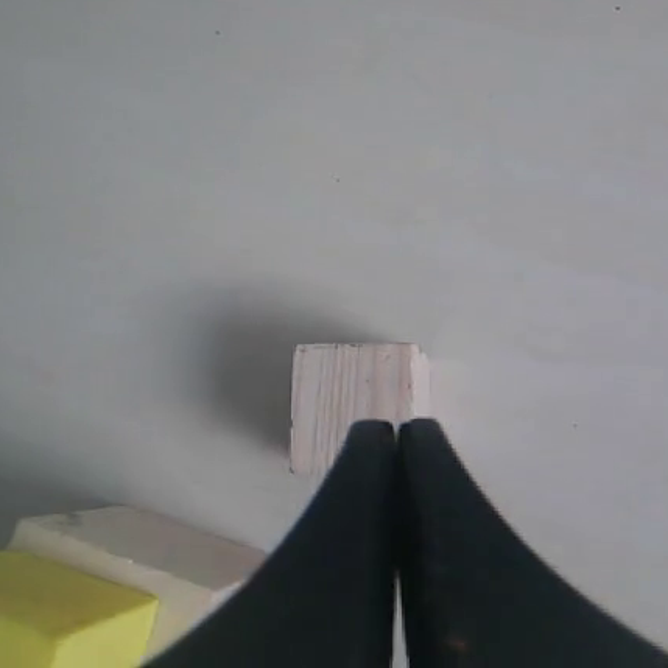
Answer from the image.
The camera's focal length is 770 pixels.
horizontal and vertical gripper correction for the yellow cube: 0.11 metres left / 0.10 metres down
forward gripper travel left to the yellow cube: 0.08 metres
